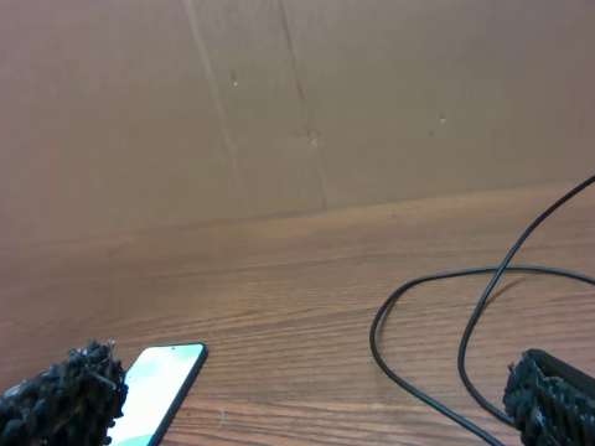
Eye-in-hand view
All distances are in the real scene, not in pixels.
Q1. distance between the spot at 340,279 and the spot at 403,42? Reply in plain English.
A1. Straight-line distance, the spot at 340,279 to the spot at 403,42: 32.4 centimetres.

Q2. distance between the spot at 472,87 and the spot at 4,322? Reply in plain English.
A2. Straight-line distance, the spot at 472,87 to the spot at 4,322: 72.6 centimetres.

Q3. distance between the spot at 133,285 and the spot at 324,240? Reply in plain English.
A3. Straight-line distance, the spot at 133,285 to the spot at 324,240: 28.0 centimetres.

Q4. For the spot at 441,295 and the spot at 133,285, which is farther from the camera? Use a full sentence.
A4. Between the spot at 441,295 and the spot at 133,285, the more distant from the lens is the spot at 133,285.

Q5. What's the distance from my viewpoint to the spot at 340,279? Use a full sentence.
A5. The spot at 340,279 sits 46.7 centimetres from the camera.

